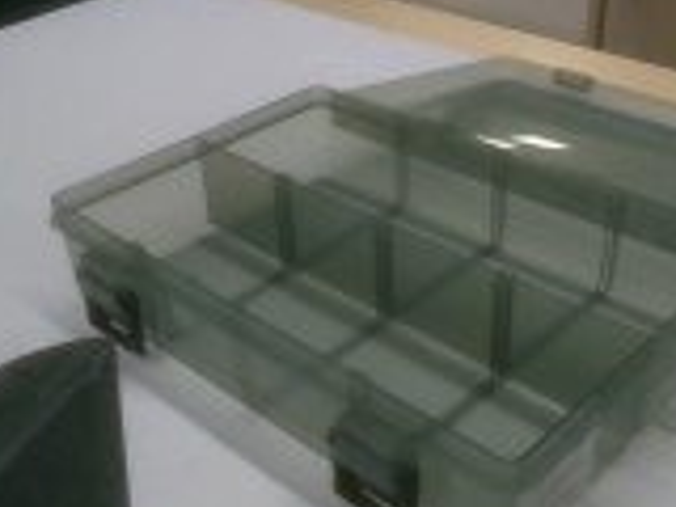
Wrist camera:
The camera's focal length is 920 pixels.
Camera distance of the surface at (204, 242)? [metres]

Around 0.366 metres.

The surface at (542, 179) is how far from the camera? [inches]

That's 12.9 inches.

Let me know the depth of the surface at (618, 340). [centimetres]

Roughly 24.9 centimetres from the viewpoint.

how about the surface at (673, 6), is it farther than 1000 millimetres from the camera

yes

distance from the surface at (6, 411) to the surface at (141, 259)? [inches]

Somewhere around 8.3 inches.

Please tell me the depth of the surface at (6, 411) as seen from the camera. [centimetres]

It's roughly 7.9 centimetres from the lens.

